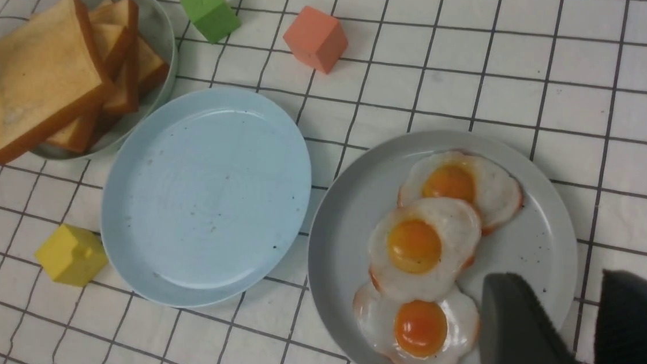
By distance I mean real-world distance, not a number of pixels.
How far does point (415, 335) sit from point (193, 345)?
17.5 cm

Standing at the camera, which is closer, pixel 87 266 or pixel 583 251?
pixel 583 251

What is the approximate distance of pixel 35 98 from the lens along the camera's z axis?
0.454 meters

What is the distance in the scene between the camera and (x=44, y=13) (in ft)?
1.590

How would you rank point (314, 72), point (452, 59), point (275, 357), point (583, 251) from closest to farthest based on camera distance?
point (583, 251) < point (275, 357) < point (452, 59) < point (314, 72)

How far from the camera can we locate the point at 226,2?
48.5cm

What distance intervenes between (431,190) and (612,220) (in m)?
0.125

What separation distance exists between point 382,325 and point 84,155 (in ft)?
1.045

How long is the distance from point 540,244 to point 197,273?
0.874ft

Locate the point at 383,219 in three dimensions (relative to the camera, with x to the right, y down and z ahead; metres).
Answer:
(0.046, 0.029, 0.400)

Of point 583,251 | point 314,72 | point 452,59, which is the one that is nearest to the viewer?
point 583,251

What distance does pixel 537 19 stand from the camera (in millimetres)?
423

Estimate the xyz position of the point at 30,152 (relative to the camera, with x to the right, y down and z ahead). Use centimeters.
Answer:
(-27.1, -2.7, 50.5)

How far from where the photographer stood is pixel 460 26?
44.2 cm

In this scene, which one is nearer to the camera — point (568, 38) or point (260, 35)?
point (568, 38)

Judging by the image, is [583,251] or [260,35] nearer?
[583,251]

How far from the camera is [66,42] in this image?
464mm

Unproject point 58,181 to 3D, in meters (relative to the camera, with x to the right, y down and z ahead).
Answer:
(-0.249, 0.000, 0.508)

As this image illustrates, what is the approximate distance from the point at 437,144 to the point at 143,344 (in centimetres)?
28.1

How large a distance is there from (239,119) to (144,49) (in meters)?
0.119

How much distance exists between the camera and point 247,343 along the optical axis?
0.401 metres

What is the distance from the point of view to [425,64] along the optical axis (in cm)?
43.9

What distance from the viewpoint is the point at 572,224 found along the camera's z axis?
0.344 m
